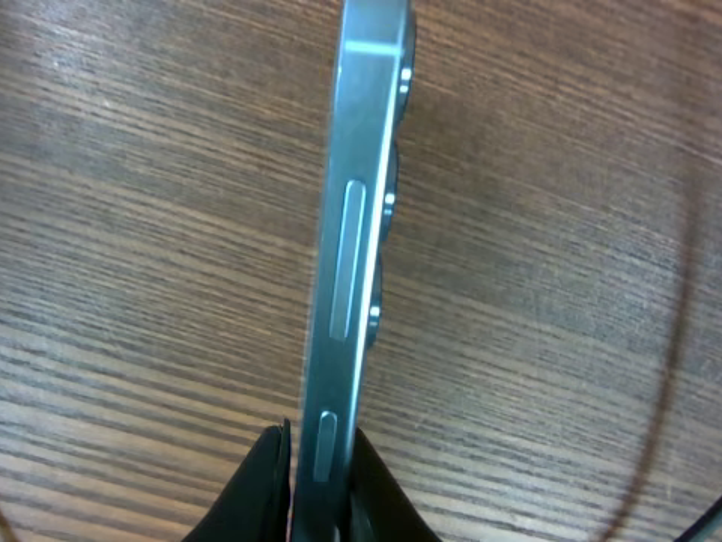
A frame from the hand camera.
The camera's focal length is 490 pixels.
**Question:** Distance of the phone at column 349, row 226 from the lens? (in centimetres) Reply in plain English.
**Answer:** Looks like 6.3 cm.

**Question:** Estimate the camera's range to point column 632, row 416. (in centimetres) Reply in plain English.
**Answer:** It's about 15.1 cm away.

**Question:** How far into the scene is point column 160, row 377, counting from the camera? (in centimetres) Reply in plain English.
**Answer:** I'd say 13.3 cm.

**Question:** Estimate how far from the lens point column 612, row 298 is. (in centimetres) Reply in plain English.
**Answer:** Roughly 14.1 cm.

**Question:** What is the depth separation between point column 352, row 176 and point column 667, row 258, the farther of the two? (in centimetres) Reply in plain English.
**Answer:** Estimated 7.8 cm.

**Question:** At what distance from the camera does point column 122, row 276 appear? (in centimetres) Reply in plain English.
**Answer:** The camera is 12.5 cm from point column 122, row 276.

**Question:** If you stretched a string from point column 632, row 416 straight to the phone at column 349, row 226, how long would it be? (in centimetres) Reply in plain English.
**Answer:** My estimate is 12.9 cm.

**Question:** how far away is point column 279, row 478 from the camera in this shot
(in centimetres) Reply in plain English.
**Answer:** Around 7.2 cm.

